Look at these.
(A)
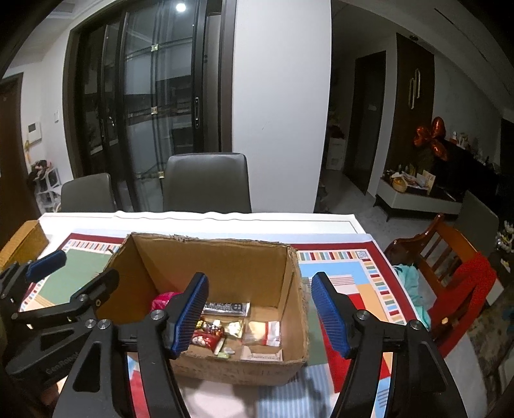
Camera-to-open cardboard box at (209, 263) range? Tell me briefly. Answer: It's 26.2 centimetres away.
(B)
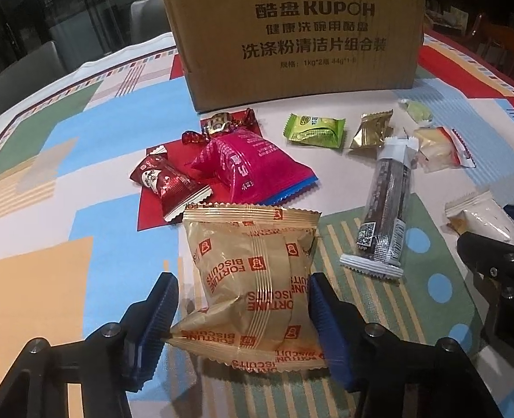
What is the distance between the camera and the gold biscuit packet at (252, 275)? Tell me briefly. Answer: Its depth is about 9.7 centimetres.
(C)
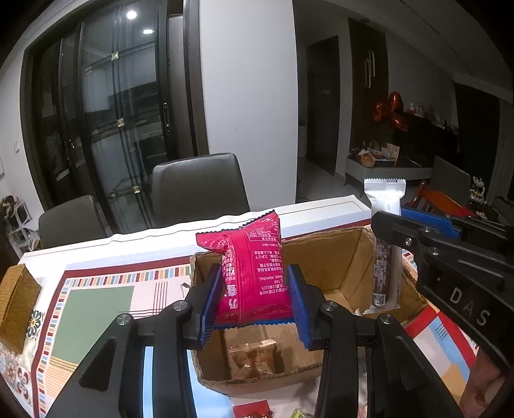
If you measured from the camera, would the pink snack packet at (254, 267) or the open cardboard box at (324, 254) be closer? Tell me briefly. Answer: The pink snack packet is closest.
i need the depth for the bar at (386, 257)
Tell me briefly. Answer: Close to 11.5 centimetres.
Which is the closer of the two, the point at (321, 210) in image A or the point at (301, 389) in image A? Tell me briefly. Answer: The point at (301, 389) in image A is nearer.
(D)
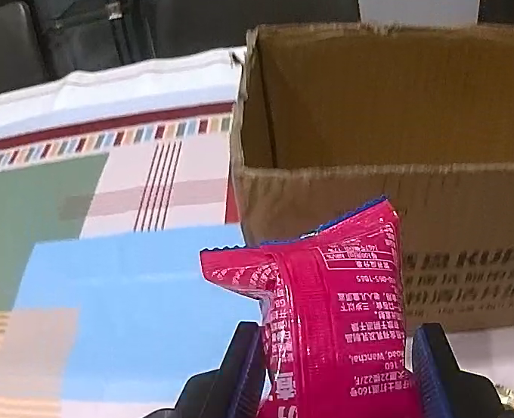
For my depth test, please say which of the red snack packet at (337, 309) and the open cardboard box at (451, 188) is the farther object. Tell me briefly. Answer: The open cardboard box is the farther one.
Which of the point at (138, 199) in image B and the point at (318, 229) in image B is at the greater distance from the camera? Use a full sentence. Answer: The point at (138, 199) in image B is the farther one.
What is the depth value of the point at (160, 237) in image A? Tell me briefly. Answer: Roughly 24.5 centimetres.
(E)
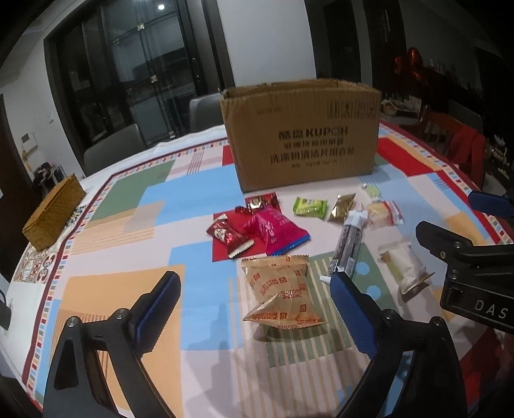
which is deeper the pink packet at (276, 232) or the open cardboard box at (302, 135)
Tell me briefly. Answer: Probably the open cardboard box.
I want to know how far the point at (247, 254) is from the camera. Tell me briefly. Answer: I'd estimate 22.8 centimetres.
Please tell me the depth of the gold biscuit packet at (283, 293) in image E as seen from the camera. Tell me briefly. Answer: Somewhere near 14.4 centimetres.
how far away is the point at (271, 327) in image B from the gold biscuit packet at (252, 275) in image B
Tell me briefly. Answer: Just about 2.1 centimetres.
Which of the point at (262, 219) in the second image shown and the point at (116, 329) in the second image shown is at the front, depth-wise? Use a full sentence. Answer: Pretty sure it's the point at (116, 329) in the second image shown.
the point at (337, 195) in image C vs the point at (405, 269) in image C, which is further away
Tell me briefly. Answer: It's the point at (337, 195) in image C.
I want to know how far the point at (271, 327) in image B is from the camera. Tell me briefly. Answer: 9.2 centimetres or so.
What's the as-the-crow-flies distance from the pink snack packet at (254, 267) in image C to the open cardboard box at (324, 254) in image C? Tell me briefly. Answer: Best guess: 19.0 centimetres.
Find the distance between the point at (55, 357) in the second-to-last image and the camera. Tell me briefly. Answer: Around 31.0 centimetres.
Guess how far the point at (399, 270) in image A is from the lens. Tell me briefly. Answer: Roughly 56.8 centimetres.
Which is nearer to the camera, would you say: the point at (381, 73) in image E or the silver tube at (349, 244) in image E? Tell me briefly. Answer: The silver tube at (349, 244) in image E.
